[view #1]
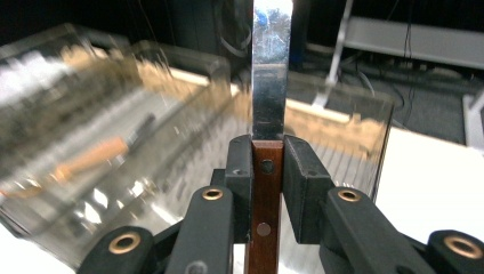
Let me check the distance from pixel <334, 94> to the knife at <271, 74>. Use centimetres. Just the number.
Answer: 21.4
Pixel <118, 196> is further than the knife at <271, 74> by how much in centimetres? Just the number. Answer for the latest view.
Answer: 12.9
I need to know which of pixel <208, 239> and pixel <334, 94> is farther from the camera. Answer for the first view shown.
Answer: pixel <334, 94>
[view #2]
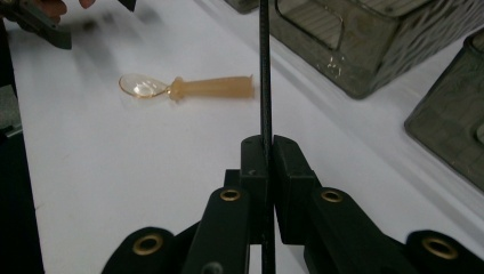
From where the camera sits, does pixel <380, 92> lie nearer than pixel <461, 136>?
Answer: No
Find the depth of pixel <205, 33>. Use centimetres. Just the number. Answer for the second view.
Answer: 29.4
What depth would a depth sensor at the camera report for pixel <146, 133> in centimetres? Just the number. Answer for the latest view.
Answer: 22.1
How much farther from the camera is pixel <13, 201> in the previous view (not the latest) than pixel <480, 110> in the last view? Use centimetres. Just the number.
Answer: 13.4
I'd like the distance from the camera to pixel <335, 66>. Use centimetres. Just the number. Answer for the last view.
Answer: 21.4
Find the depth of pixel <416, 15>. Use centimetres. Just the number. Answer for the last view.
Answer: 15.7
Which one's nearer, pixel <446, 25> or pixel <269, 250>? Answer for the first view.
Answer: pixel <269, 250>
